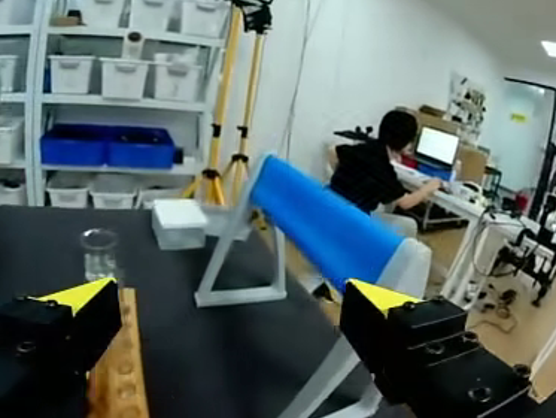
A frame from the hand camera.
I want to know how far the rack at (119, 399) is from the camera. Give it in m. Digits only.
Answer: 0.23
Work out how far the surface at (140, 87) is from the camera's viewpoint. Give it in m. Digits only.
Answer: 1.57
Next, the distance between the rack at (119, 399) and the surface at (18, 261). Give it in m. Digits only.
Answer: 0.42
